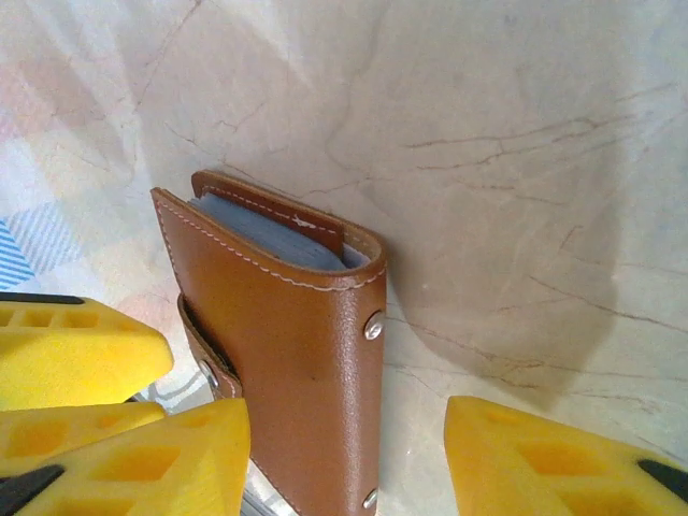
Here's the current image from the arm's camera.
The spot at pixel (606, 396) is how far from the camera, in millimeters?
73 millimeters
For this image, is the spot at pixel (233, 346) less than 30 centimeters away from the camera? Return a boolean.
true
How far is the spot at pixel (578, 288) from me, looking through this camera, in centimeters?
6.8 centimeters
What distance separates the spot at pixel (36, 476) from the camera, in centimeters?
6.1 centimeters
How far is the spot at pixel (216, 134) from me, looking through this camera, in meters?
0.118 meters
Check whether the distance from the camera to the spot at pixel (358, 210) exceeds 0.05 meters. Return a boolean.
true
